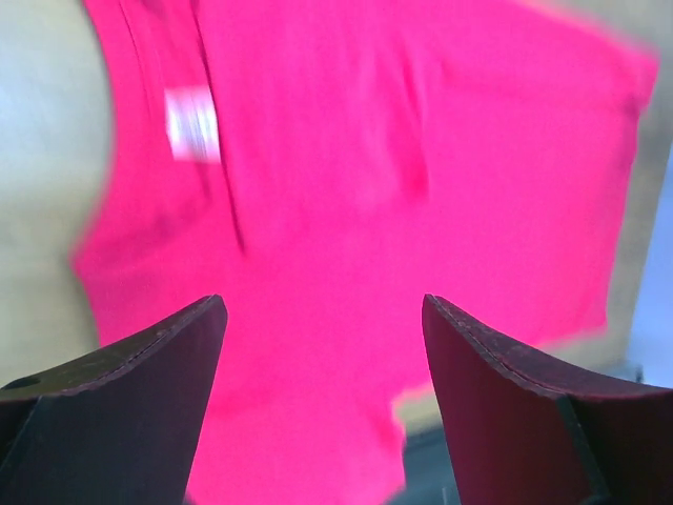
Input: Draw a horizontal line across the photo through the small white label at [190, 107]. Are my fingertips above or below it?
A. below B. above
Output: A
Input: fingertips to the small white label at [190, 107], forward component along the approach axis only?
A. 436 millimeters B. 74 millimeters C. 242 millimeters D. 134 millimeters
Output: D
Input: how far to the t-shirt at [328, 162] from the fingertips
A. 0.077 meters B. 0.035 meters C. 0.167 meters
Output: C
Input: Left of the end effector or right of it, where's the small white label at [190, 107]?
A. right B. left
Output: B
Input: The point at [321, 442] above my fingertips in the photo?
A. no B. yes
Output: A
